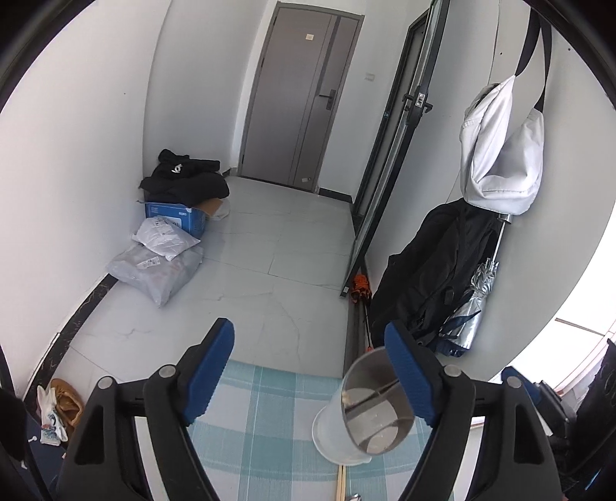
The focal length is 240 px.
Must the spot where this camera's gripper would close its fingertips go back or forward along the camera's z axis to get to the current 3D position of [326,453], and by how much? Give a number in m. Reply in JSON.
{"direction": "forward", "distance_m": 0.117}

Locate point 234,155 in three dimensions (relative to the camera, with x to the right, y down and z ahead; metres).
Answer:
(-0.737, -1.083, 2.145)

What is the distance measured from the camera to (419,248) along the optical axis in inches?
21.90

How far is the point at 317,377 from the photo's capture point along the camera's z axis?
37.9 centimetres

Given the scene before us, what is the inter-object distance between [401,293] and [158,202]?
1077mm

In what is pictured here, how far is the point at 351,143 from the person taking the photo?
6.645 ft

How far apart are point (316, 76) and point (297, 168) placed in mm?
955

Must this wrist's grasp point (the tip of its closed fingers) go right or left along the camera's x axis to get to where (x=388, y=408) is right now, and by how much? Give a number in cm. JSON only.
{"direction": "right", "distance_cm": 10.2}

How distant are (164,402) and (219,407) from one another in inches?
11.74

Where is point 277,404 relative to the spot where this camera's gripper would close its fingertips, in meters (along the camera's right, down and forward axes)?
(-0.046, 0.183, 0.190)

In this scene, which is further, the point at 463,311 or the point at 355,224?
the point at 355,224

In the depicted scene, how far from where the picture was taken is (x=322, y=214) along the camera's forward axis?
6.447ft

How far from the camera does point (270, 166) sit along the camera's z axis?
2246mm

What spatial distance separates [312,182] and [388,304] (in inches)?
76.51

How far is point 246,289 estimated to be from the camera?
107.5 centimetres

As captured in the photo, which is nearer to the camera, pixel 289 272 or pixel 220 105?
pixel 289 272

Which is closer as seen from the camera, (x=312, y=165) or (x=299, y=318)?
(x=299, y=318)

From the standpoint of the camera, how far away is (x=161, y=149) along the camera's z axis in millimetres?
1001

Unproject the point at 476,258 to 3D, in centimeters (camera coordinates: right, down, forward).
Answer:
(33.7, -0.9, 38.8)

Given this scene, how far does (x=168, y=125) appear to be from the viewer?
0.978m

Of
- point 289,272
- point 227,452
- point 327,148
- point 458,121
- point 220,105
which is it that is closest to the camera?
point 227,452

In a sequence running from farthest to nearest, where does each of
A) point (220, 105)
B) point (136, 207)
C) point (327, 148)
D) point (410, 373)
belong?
point (327, 148), point (220, 105), point (136, 207), point (410, 373)

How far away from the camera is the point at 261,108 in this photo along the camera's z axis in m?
1.894

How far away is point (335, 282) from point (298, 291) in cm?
23.7

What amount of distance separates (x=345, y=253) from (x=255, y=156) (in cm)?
142.9

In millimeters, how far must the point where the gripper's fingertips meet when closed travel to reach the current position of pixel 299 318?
908

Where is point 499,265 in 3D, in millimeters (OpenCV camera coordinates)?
(408, 4, 383)
